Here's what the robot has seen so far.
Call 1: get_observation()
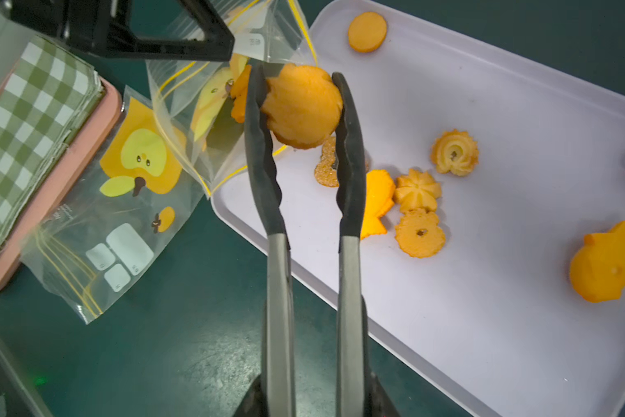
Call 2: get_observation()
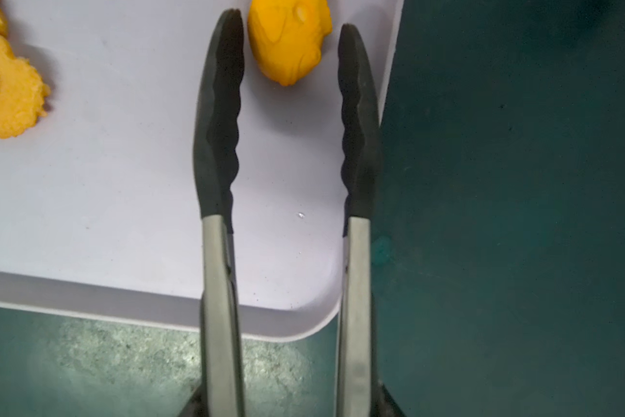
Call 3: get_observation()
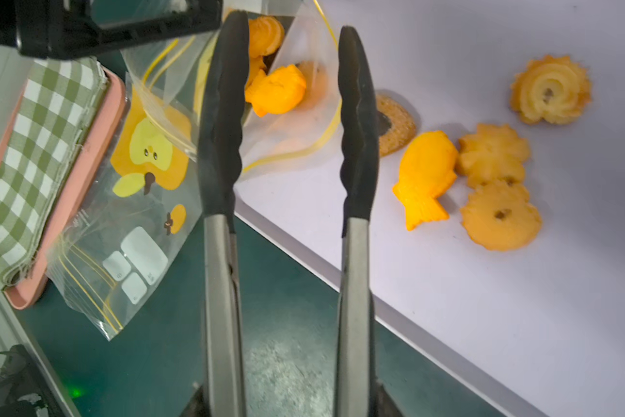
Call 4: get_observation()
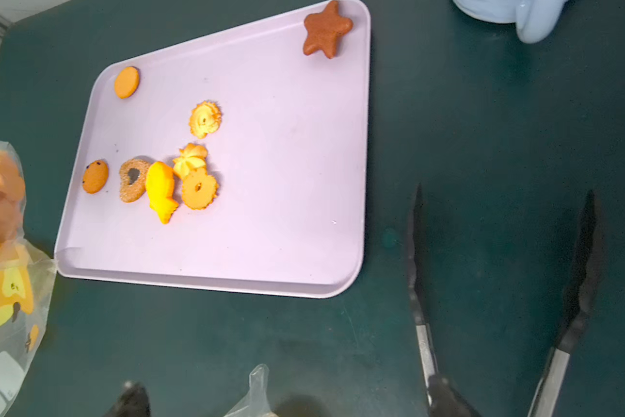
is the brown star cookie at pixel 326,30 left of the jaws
nope

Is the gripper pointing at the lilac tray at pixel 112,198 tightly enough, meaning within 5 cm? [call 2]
nope

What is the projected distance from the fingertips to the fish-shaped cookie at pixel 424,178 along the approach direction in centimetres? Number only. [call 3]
14.2

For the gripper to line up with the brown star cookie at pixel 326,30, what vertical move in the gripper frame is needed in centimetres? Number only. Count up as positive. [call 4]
+10.0

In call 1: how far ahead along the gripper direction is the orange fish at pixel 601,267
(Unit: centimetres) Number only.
11.5

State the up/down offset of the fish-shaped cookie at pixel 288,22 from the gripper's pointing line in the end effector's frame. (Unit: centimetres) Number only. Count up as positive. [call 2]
+9.6

